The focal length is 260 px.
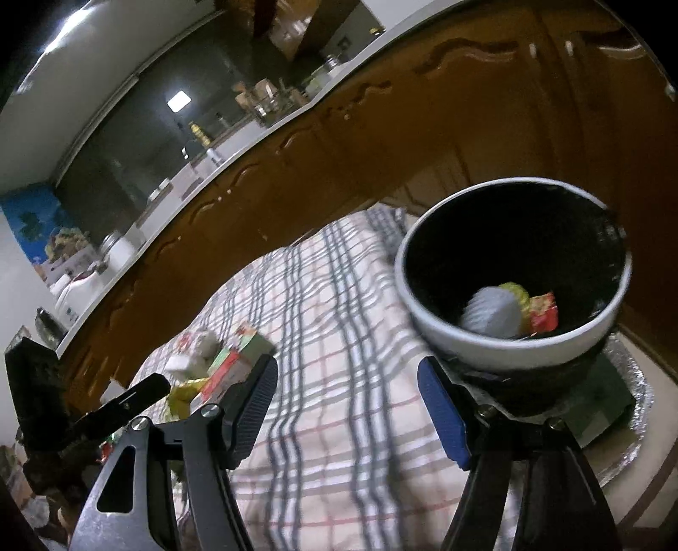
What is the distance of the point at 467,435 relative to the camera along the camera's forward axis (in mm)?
66

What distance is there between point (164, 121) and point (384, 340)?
7.902ft

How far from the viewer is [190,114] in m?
1.470

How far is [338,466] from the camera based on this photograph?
0.488 feet

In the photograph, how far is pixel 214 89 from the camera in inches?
56.38

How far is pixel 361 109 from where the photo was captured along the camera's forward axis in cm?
84.2

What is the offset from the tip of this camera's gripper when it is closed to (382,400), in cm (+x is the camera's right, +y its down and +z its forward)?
(2.5, 3.8, 3.9)

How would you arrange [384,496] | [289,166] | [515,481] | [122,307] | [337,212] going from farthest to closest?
1. [337,212]
2. [289,166]
3. [122,307]
4. [384,496]
5. [515,481]

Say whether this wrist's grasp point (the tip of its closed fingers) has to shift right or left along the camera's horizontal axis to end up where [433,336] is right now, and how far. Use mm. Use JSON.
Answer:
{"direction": "right", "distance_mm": 56}

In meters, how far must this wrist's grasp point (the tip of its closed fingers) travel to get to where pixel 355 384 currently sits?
0.077

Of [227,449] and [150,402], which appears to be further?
[150,402]

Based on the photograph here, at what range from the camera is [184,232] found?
1.324 metres

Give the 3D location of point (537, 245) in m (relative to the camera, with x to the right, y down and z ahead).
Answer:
(0.217, -0.052, 0.231)

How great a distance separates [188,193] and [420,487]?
212.4cm

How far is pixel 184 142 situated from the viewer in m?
1.557

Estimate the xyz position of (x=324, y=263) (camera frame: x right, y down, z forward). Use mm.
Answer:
(-27, -39, 359)

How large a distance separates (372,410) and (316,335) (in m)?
0.116

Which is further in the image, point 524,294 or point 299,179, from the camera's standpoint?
point 299,179

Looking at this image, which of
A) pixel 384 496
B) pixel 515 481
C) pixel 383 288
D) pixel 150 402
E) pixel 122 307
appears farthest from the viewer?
pixel 122 307

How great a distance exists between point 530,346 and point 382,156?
111.0 centimetres

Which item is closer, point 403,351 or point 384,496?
point 384,496

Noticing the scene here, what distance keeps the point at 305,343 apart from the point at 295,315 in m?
0.057

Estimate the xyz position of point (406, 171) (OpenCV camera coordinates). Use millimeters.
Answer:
(251, -484, 960)

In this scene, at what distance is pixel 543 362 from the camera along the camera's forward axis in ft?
0.368

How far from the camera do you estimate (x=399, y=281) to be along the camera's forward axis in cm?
19.9

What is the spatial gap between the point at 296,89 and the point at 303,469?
1.995m

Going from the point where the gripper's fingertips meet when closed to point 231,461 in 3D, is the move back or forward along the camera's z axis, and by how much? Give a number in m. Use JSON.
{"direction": "back", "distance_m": 0.067}
